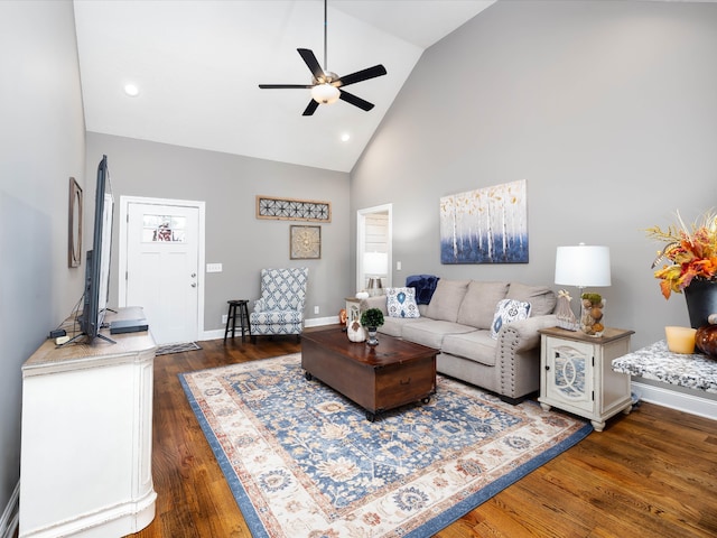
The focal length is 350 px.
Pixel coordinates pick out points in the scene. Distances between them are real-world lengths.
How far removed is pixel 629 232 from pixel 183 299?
523cm

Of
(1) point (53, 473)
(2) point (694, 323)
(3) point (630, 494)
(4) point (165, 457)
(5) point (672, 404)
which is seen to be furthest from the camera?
(5) point (672, 404)

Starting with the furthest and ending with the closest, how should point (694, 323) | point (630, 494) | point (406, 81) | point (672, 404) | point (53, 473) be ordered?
point (406, 81)
point (672, 404)
point (630, 494)
point (53, 473)
point (694, 323)

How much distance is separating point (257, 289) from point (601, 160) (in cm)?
469

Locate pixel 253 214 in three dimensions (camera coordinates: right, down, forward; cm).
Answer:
(-166, -86, 548)

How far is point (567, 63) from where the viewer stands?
3293 millimetres

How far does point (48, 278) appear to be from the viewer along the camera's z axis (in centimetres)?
215

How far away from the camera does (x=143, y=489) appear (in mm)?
1544

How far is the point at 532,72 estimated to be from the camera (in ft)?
11.7

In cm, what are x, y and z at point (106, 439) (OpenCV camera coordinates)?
(-106, 72, 146)

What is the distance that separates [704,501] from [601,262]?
1468 mm

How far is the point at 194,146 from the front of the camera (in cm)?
496

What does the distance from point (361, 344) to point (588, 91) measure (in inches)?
121

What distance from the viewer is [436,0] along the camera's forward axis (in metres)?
3.88

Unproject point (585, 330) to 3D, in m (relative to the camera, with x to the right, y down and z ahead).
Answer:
(1.66, 0.45, 2.53)

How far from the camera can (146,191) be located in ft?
15.3

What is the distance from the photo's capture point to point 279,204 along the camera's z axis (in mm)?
5727

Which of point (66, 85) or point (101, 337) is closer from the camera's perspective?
point (101, 337)

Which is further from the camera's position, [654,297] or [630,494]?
[654,297]

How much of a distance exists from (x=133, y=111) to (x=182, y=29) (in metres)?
1.24

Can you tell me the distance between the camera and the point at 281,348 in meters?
4.62

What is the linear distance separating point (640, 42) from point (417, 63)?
2817mm

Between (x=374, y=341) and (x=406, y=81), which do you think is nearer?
(x=374, y=341)
